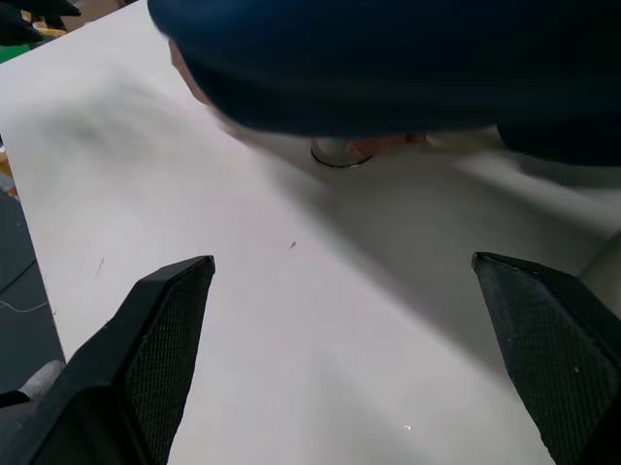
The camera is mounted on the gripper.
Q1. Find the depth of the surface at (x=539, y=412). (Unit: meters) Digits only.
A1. 0.073

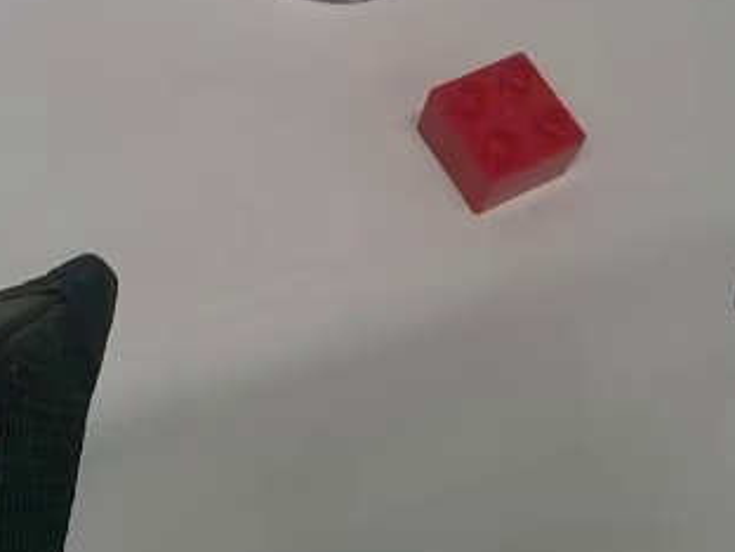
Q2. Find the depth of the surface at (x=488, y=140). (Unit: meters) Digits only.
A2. 0.237

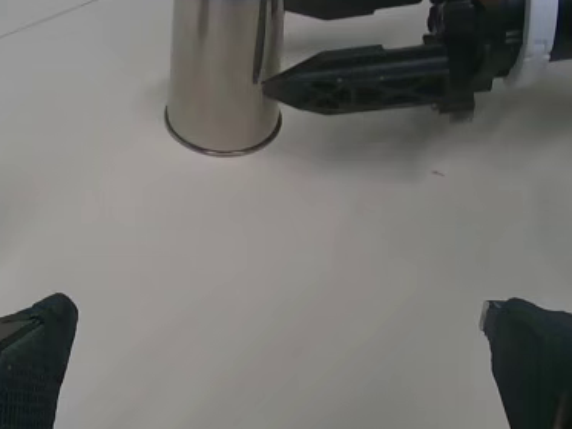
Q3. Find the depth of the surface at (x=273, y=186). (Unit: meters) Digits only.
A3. 0.282

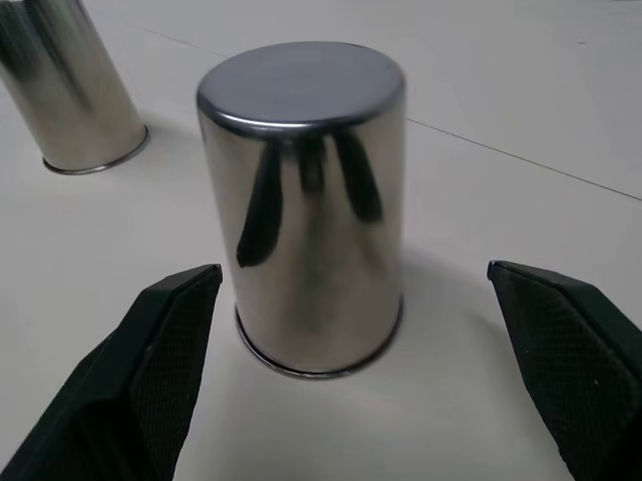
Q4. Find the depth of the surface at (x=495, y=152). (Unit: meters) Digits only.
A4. 0.201

